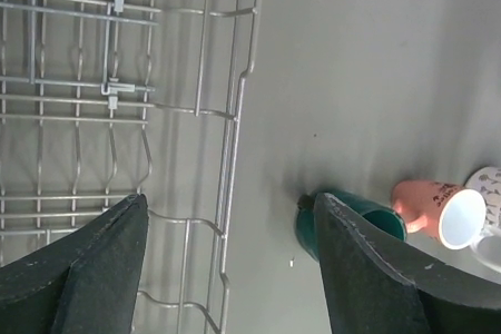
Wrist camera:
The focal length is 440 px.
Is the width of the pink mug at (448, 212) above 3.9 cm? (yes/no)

yes

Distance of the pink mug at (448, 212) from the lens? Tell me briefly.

Its depth is about 46.5 cm.

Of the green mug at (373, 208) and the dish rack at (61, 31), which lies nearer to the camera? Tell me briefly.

the dish rack

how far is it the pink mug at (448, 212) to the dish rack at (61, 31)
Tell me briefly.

roughly 42.4 cm

